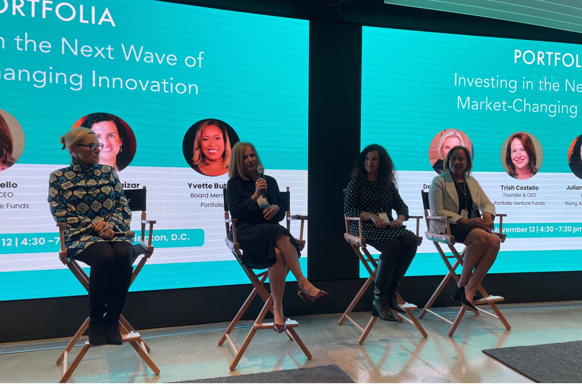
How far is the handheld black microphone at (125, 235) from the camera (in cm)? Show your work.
Opposite edges: (113, 234), (135, 234)
True size across the line of sight ≈ 13.5 cm
Size in pixels = 135 − 113 = 22 px
Focal length ≈ 410 px
Depth = focal length × true size ÷ size in pixels = 410 × 13.5 ÷ 22 = 251.6 cm
